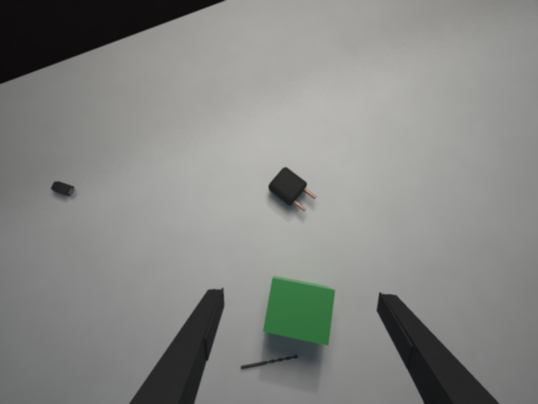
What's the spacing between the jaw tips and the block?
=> Roughly 14.2 centimetres.
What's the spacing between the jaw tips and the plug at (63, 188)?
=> Roughly 34.9 centimetres.
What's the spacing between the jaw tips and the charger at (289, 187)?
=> Roughly 19.4 centimetres.
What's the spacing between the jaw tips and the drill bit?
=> Roughly 20.6 centimetres.
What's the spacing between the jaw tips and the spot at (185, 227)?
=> Roughly 23.3 centimetres.
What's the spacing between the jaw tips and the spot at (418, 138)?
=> Roughly 30.1 centimetres.
